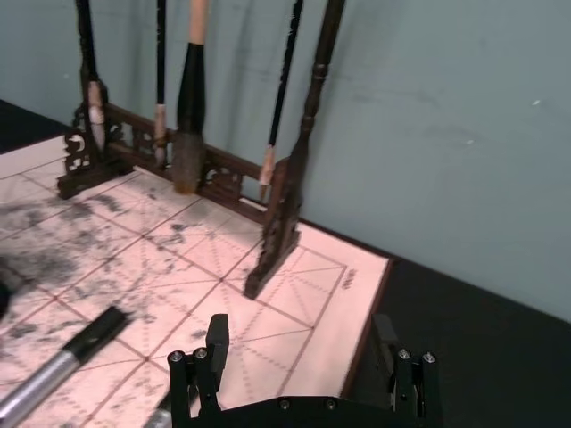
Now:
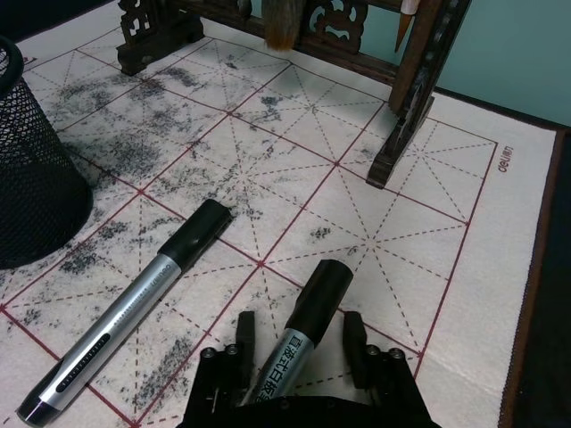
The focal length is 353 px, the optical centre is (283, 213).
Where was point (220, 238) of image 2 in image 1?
[116, 338]
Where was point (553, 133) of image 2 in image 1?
[386, 260]
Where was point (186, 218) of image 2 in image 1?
[91, 321]
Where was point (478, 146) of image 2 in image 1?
[332, 268]
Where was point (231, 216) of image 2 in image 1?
[128, 320]
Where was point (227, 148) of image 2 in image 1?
[135, 264]
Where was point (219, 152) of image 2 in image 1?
[129, 267]
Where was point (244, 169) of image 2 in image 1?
[147, 282]
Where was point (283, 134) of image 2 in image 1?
[183, 254]
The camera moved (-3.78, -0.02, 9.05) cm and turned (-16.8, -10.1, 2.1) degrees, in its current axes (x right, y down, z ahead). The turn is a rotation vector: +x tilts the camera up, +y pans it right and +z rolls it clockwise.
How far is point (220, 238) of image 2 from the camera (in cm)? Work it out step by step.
In image 1: (116, 338)
Lens distortion: small
Without the rotation = (116, 338) rotated by (16.8, 10.1, -2.1) degrees = (196, 230)
Parallax in x = 196 - 220 = -24 px
Pixels from centre = 196 - 283 = -87 px
Depth = (focal length · move right - pixels from centre · move ahead) / parallax = (353 · (-3.78) - (-87) · 9.05) / (-24) = (-1334.34 - (-787.35)) / (-24) = -546.99 / (-24) = 22.8 cm
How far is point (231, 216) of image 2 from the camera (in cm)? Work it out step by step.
In image 1: (128, 320)
Lens distortion: small
Without the rotation = (128, 320) rotated by (16.8, 10.1, -2.1) degrees = (205, 214)
Parallax in x = 205 - 231 = -26 px
Pixels from centre = 205 - 283 = -78 px
Depth = (focal length · move right - pixels from centre · move ahead) / parallax = (353 · (-3.78) - (-78) · 9.05) / (-26) = (-1334.34 - (-705.9)) / (-26) = -628.44 / (-26) = 24.2 cm
